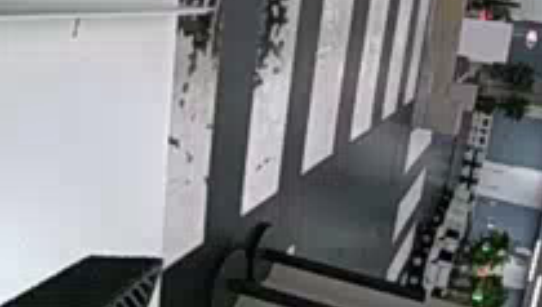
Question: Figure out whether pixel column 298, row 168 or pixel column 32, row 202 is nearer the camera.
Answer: Pixel column 32, row 202

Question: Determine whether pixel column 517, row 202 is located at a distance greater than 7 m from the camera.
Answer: Yes

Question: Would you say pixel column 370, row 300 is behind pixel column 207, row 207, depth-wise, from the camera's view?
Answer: Yes

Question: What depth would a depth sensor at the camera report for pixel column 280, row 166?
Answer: 3.00 m

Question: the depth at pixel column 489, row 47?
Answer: 8.22 m

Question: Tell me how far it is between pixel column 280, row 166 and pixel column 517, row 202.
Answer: 11.86 m

